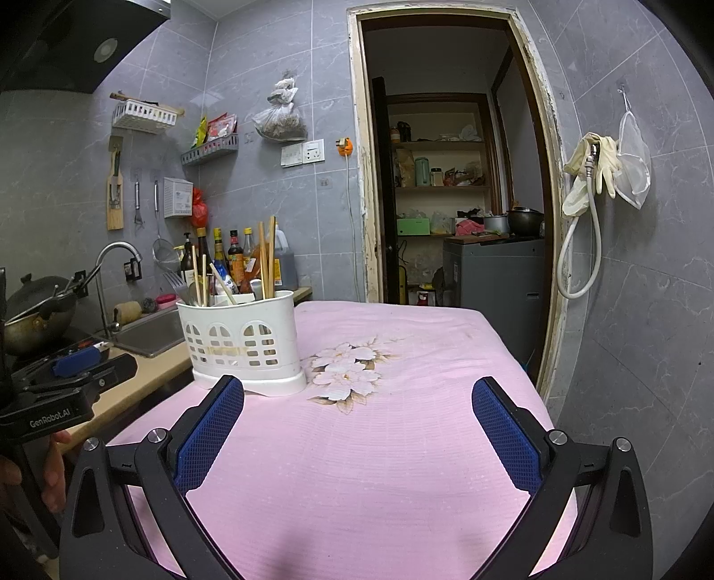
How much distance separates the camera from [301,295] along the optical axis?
0.931 meters

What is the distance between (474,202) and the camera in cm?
196.5

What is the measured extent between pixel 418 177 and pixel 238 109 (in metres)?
1.492

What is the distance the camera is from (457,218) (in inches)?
75.17

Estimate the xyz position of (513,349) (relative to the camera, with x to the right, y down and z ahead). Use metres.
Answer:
(0.825, 0.263, 1.233)

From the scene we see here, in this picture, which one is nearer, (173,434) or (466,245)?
(173,434)

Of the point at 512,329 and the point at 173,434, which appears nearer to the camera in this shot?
the point at 173,434

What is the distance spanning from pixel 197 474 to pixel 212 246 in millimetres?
1161

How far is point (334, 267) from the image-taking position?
978 millimetres

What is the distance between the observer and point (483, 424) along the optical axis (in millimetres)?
92

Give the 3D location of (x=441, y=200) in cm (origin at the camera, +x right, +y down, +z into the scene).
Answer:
(69.7, -77.9, 203.3)

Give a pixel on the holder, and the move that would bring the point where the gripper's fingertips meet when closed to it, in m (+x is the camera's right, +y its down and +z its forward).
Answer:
(243, 345), offset (-0.139, 0.023, 0.190)

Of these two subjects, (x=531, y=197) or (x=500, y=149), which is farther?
(x=500, y=149)

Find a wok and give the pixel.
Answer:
(35, 312)

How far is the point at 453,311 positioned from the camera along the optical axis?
627 mm

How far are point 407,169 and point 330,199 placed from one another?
137.0 centimetres

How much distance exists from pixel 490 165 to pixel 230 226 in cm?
185.7

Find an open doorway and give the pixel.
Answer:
(451, 178)

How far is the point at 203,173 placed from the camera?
101.1 centimetres

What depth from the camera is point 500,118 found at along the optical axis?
1514mm
